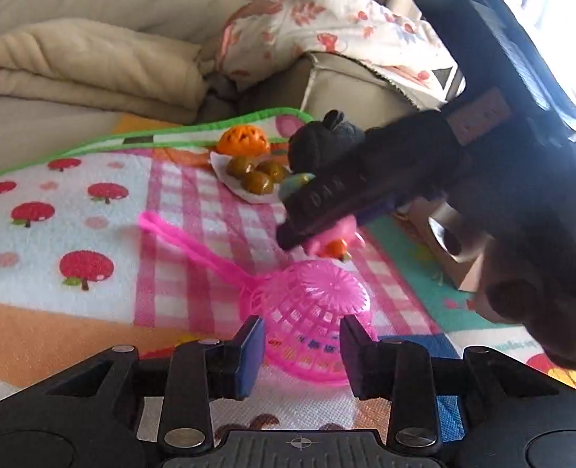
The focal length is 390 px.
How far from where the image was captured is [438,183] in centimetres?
15.1

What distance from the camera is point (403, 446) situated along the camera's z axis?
60 millimetres

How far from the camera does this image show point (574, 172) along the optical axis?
4.22 inches

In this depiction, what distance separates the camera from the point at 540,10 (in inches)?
82.17

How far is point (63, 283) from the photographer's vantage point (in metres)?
0.175

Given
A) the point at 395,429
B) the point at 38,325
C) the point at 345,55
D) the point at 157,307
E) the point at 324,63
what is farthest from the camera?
the point at 345,55

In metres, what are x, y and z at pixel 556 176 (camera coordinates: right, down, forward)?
(0.093, -0.020, 0.112)

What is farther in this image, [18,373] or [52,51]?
[52,51]

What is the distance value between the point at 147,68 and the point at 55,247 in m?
0.477

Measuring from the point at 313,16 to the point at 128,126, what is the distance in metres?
0.332

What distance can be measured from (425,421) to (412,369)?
0.064 feet

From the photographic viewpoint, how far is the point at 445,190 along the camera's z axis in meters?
0.152

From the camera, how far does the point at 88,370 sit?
3.14 inches

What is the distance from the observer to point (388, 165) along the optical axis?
15.0cm

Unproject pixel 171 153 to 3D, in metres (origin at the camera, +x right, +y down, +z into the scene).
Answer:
(-0.111, -0.075, 0.355)

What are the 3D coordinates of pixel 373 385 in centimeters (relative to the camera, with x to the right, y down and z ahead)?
(2.2, 3.9, 9.3)

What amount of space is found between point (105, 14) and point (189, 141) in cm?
74.4

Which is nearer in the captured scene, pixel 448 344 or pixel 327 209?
pixel 327 209

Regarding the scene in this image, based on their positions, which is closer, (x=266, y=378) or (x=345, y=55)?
(x=266, y=378)

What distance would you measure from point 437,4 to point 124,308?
194 mm

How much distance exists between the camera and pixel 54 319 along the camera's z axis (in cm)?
15.4

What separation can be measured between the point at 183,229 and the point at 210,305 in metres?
0.072

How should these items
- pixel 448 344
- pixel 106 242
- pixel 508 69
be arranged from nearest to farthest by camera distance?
pixel 508 69, pixel 106 242, pixel 448 344
